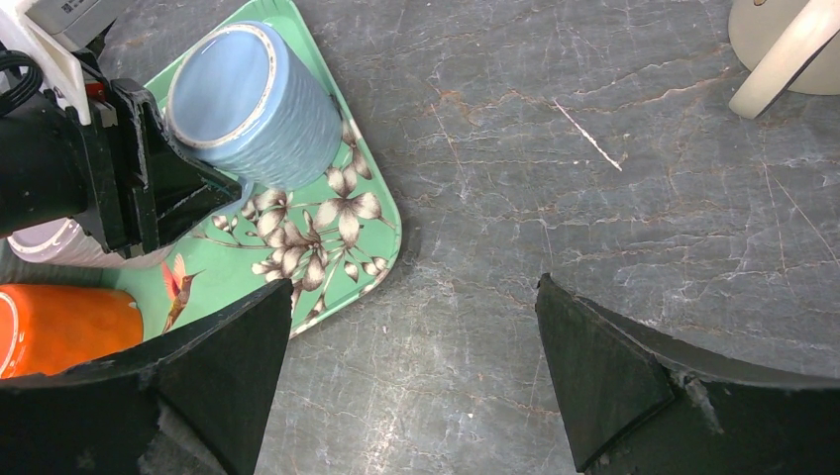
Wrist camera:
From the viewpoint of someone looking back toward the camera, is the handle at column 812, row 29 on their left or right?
left
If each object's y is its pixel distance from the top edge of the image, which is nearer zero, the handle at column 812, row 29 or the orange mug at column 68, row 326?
the handle
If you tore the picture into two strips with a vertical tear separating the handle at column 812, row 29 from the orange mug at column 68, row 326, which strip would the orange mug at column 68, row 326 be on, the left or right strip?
left
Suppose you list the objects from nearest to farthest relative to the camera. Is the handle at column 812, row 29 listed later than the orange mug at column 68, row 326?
no
